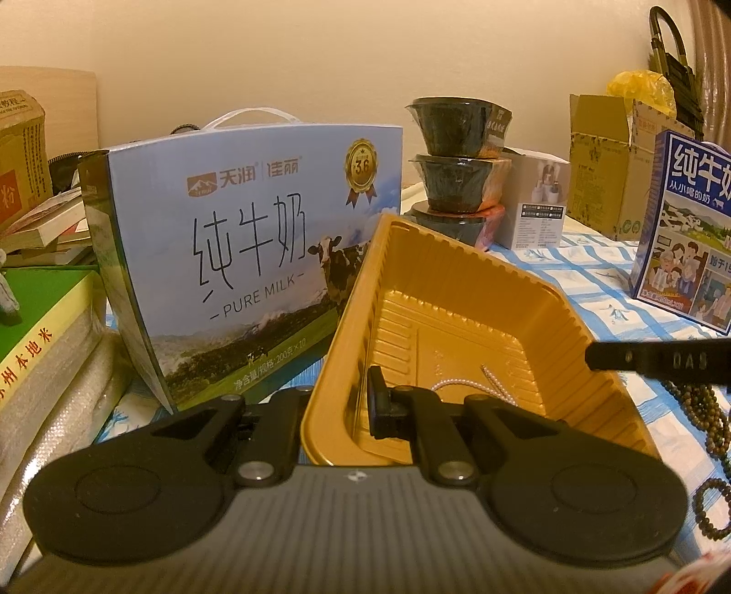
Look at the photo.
Is the plain cream wall at (320, 60) at a shallower depth than the spot at (310, 477)? (yes/no) no
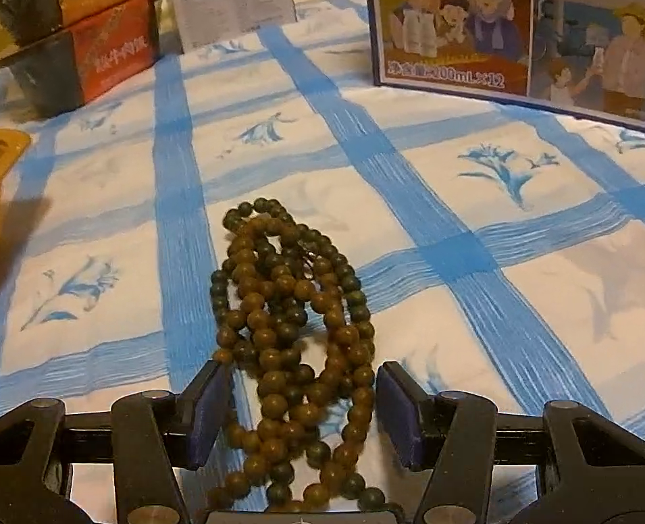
Is the spot at (363, 288) at a shallower depth than the spot at (214, 175)? (yes/no) yes
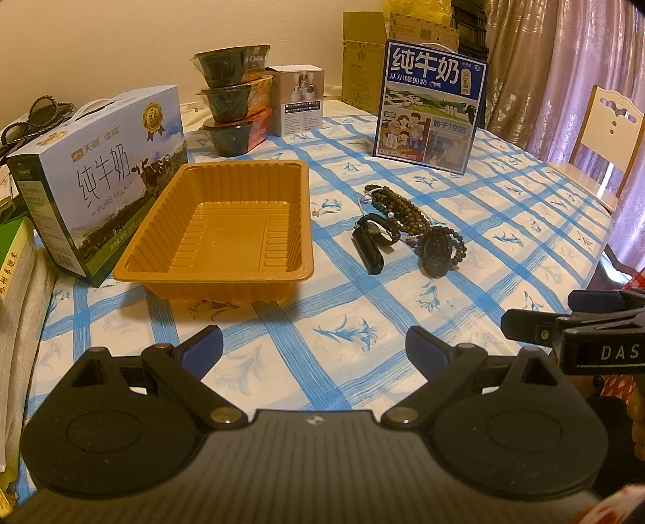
Is the empty orange plastic tray at (226, 225) at a shallower depth than the pale milk carton at (101, 169)? (yes/no) no
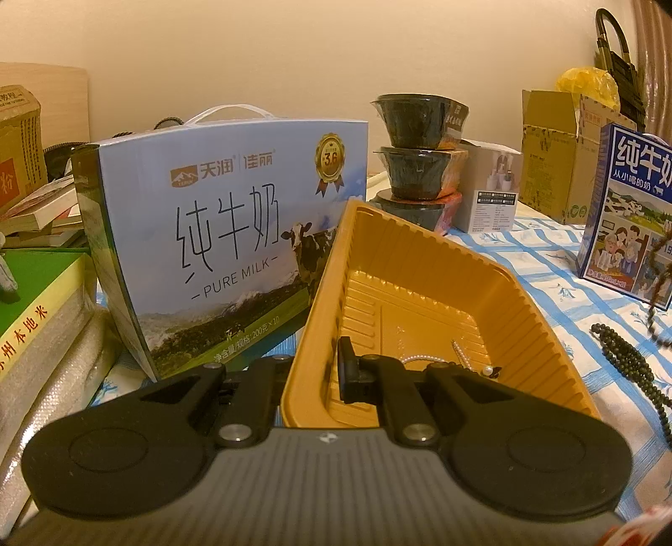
Is the cardboard box at (555, 148) at a shallower depth than the large milk carton at (219, 251)? (yes/no) no
